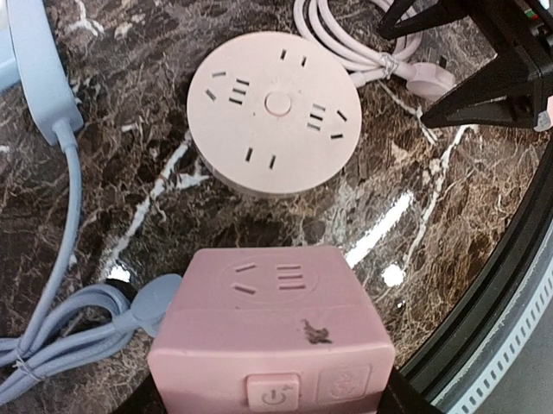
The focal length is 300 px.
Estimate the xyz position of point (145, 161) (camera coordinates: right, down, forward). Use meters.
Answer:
(-0.077, -0.029, 0.173)

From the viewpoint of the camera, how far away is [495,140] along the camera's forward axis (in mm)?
213

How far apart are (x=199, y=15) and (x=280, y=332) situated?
0.704 ft

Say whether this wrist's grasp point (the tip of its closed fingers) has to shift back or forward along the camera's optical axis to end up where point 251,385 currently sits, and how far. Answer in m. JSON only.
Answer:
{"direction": "back", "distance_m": 0.034}

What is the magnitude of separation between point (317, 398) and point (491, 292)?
0.233 m

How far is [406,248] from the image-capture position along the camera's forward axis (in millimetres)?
193

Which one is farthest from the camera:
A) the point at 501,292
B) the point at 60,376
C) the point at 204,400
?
the point at 501,292

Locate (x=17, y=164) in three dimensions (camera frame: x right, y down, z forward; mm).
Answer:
(-182, -32, 159)

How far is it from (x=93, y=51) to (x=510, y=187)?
0.369 m

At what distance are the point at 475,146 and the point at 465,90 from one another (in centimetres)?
10.8

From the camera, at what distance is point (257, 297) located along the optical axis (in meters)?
0.079

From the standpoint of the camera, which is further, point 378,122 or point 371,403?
point 378,122

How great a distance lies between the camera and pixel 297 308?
75 mm

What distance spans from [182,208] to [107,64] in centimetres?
12.0

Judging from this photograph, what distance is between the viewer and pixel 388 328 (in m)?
0.188

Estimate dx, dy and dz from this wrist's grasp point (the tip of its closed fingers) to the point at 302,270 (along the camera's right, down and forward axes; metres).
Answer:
(0.008, -0.034, 0.002)

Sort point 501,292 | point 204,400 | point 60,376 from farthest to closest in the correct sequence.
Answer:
point 501,292 > point 60,376 > point 204,400

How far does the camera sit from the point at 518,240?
0.692 ft

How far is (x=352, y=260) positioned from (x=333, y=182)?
0.052 metres

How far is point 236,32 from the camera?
0.610 ft

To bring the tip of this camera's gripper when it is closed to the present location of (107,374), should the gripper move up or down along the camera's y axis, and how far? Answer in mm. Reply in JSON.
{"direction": "down", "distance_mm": 61}

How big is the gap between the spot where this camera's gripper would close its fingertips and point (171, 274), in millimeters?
94

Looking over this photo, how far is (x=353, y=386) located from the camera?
62 millimetres

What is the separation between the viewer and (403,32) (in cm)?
18.6

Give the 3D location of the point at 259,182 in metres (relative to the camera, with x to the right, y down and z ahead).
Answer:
(-0.005, -0.013, 0.153)

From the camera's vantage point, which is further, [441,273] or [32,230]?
[441,273]

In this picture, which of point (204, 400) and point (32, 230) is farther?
point (32, 230)
